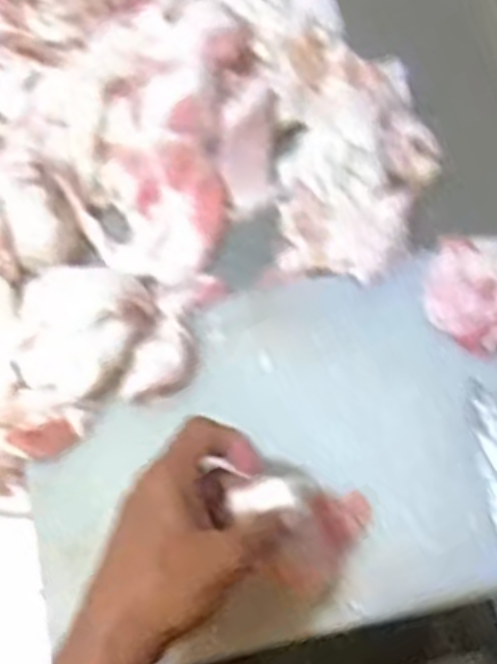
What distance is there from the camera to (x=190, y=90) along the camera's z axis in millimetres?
648

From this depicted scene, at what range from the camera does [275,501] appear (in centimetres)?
48.6

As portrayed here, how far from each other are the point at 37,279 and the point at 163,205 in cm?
10.0

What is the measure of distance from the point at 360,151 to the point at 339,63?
75 mm

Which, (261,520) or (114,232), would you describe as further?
(114,232)

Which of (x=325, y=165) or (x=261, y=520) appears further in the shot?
(x=325, y=165)

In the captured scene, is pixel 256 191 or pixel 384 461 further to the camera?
pixel 256 191

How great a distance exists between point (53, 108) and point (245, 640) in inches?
15.18

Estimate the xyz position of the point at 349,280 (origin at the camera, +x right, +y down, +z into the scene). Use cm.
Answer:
(6.7, -3.3, 63.4)

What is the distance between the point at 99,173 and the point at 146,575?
34.9cm

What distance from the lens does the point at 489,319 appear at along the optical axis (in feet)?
1.962

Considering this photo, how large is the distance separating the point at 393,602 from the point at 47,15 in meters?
0.486

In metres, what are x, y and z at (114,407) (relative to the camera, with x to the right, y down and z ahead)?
(-0.084, 0.048, 0.594)

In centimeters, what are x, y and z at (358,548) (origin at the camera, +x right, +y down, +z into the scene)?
(6.4, 12.4, 53.2)

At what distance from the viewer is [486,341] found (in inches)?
23.35

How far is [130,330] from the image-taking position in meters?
0.601

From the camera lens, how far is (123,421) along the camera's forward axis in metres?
0.595

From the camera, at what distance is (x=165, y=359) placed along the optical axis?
1.933 feet

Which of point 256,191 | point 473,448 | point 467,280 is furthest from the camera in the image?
point 256,191

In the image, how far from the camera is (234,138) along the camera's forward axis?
26.65 inches

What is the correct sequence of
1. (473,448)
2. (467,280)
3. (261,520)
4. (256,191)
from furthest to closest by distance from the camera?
(256,191), (467,280), (473,448), (261,520)

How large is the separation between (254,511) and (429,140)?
32.5cm

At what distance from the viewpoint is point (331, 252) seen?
0.644 metres
